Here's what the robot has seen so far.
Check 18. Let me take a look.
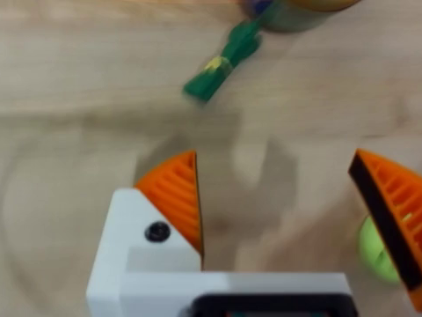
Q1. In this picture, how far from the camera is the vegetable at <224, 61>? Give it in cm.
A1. 35.3 cm

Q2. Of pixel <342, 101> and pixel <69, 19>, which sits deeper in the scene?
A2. pixel <342, 101>

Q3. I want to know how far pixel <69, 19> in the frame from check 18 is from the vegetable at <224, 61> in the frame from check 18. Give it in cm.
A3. 17.1 cm

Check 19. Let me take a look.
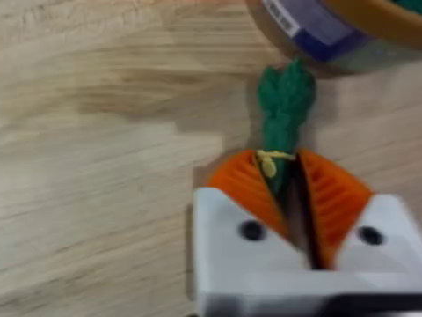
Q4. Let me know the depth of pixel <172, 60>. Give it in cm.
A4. 20.2 cm

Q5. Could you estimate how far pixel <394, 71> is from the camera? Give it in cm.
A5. 21.0 cm

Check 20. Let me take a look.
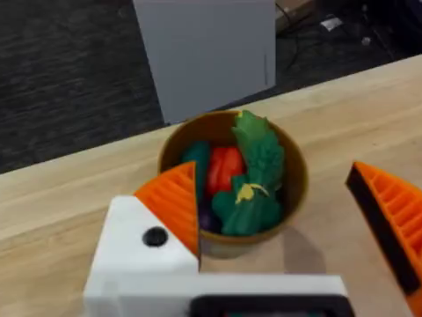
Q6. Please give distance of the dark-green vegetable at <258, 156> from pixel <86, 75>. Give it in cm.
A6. 156.9 cm

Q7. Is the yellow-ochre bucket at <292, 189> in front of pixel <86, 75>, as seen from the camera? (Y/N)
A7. Y

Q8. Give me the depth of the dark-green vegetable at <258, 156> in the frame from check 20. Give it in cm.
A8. 31.0 cm

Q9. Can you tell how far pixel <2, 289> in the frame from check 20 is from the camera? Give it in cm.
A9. 31.4 cm

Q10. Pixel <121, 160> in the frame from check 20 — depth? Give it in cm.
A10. 38.8 cm

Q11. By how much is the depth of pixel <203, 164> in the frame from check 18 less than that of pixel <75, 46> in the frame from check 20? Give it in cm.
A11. 138.8 cm

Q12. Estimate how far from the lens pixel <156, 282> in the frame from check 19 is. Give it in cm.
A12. 20.2 cm

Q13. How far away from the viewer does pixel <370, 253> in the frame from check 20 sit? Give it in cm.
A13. 35.2 cm

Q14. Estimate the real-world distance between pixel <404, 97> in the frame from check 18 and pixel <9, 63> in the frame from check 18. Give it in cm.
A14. 45.1 cm

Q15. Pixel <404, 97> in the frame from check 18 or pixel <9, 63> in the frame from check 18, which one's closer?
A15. pixel <9, 63> in the frame from check 18

